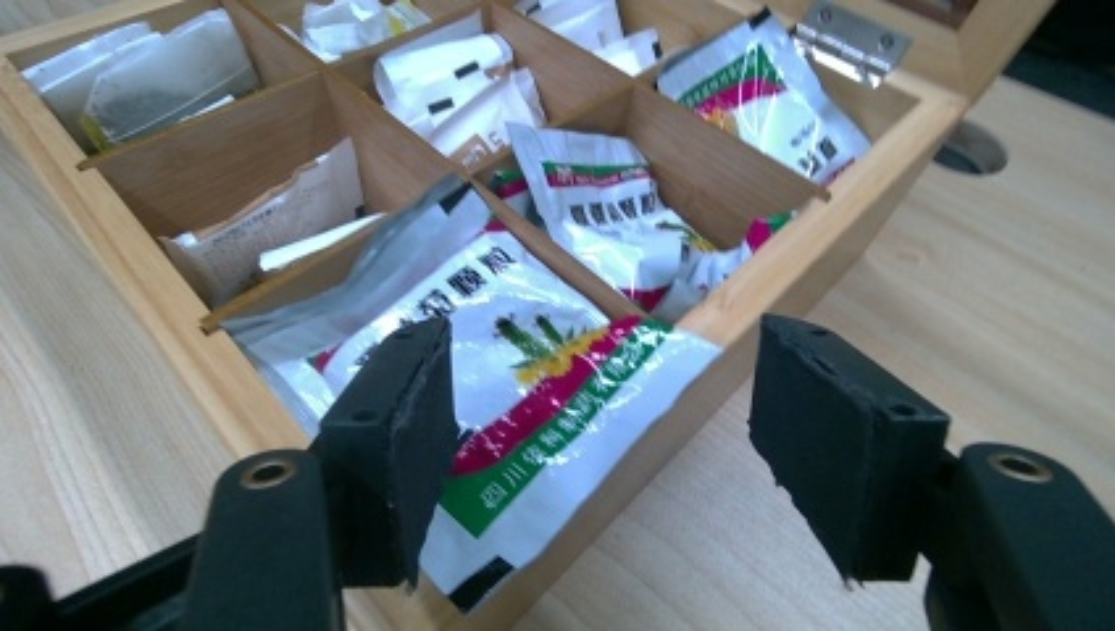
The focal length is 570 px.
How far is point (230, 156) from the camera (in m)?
0.172
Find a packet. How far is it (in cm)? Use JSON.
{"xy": [188, 69], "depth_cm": 19.7}
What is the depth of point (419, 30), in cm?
19.6
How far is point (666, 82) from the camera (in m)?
0.183
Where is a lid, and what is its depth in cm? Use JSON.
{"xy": [966, 32], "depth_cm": 18.4}
